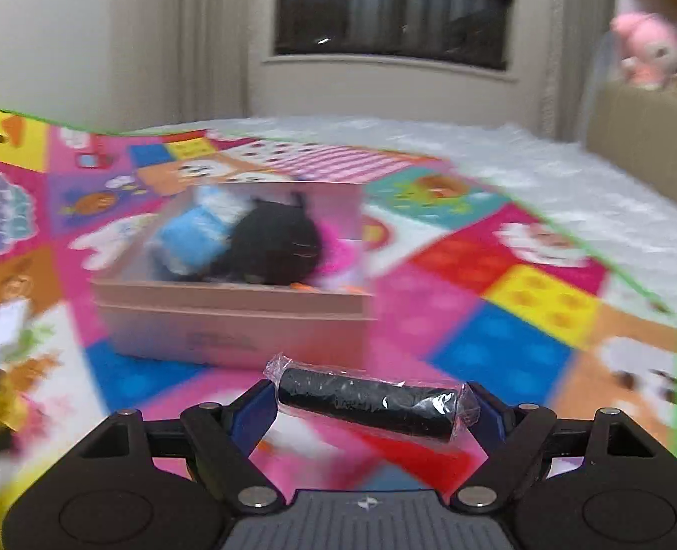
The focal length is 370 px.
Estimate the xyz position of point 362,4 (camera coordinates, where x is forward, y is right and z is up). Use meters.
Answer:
(1.743, 0.100, 1.574)

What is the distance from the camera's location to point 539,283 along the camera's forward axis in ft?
1.107

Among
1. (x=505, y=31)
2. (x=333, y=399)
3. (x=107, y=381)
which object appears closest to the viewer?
(x=333, y=399)

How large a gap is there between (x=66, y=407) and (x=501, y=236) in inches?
18.64

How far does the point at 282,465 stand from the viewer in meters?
0.179

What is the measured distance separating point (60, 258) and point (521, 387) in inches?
20.34

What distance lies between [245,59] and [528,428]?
214.6 cm

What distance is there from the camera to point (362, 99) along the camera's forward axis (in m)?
1.952

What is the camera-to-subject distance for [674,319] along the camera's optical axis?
268 millimetres

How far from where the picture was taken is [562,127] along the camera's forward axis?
177.7cm

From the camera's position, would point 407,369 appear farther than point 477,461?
Yes

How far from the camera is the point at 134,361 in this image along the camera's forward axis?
0.245m

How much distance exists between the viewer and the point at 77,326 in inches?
10.77

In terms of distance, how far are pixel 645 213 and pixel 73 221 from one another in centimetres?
108.0

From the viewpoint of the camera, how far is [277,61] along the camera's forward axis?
1.848 metres

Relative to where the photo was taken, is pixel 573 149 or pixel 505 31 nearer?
pixel 573 149

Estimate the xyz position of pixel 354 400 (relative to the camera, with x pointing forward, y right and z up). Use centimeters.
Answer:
(11.9, 0.5, -4.1)

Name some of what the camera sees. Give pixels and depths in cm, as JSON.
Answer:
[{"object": "pink box", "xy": [231, 321], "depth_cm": 22.5}, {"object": "wrapped black roll", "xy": [369, 404], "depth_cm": 11.7}]
